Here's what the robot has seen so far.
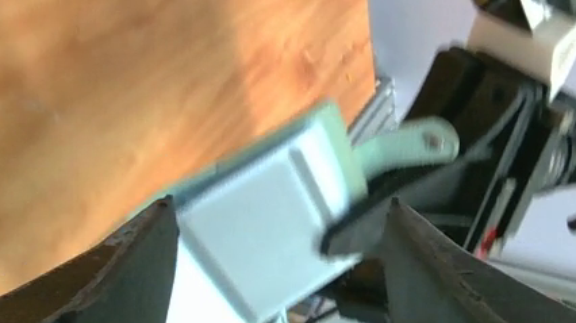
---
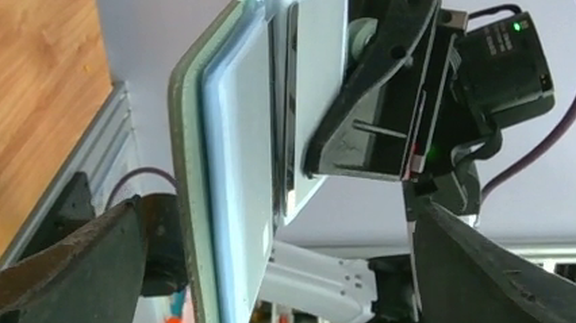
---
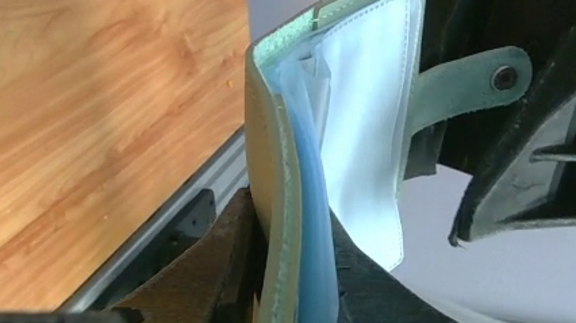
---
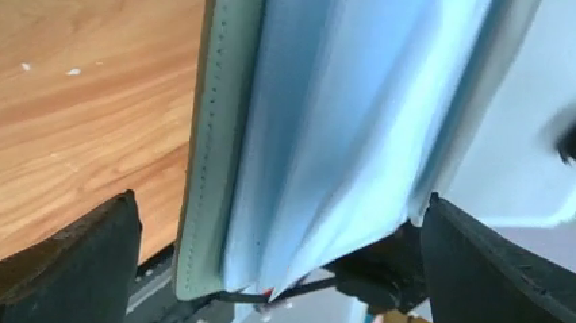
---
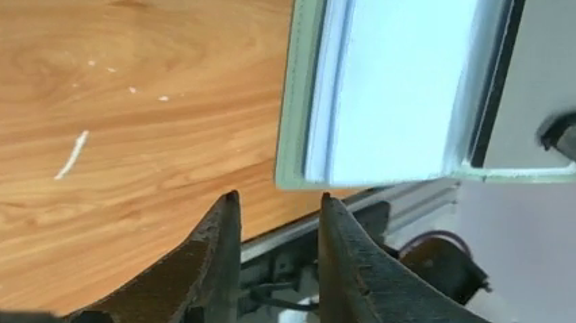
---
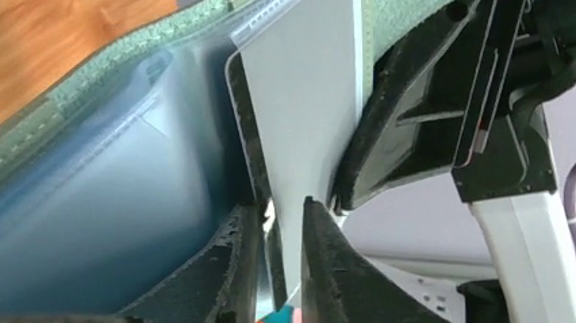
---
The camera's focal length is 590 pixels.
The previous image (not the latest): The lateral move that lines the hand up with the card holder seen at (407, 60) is 5 cm right.
